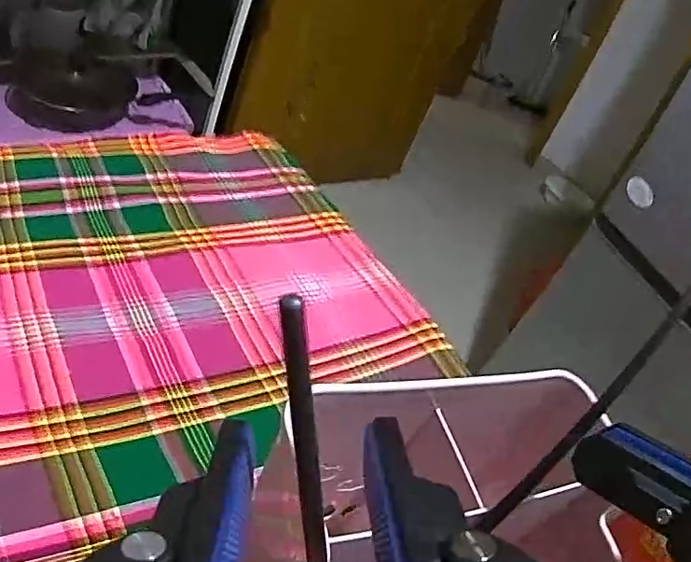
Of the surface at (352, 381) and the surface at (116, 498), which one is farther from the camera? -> surface at (352, 381)
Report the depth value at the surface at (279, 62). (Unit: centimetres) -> 146.2
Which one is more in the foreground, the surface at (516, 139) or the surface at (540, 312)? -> surface at (540, 312)
